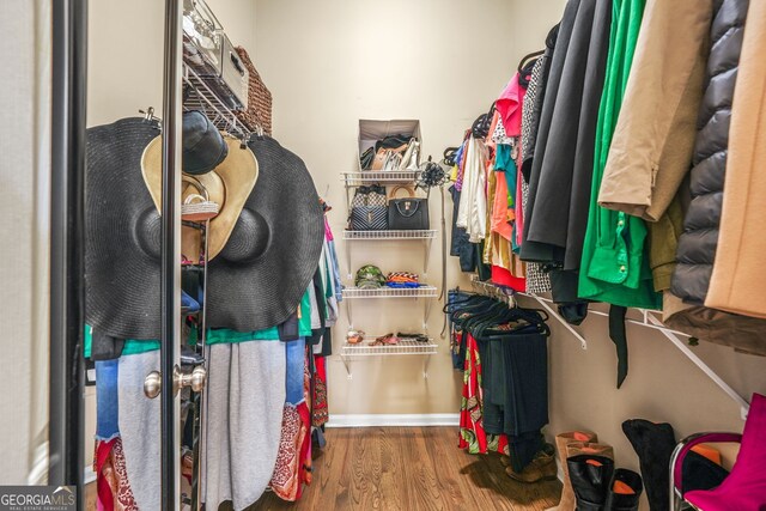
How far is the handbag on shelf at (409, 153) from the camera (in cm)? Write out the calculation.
Edges: (414, 139), (402, 170)
Real span ≈ 21.6 cm
Span in the image = √((414 - 402)² + (170 - 139)²) = 33 px
Focal length ≈ 350 px
Distance from the camera = focal length × real span / span in the image = 350 × 21.6 / 33 = 229.1 cm
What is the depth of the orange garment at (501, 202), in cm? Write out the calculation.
Edges: (504, 173), (499, 236)
Real span ≈ 25.3 cm
Span in the image = √((504 - 499)² + (236 - 173)²) = 63 px
Distance from the camera = focal length × real span / span in the image = 350 × 25.3 / 63 = 140.6 cm
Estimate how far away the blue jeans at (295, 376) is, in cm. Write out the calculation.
Edges: (295, 339), (295, 406)
Real span ≈ 26.4 cm
Span in the image = 406 - 339 = 67 px
Distance from the camera = focal length × real span / span in the image = 350 × 26.4 / 67 = 137.9 cm
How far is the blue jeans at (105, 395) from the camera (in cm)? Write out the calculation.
Edges: (106, 360), (107, 440)
Real span ≈ 14.9 cm
Span in the image = √((107 - 106)² + (440 - 360)²) = 80 px
Distance from the camera = focal length × real span / span in the image = 350 × 14.9 / 80 = 65.2 cm
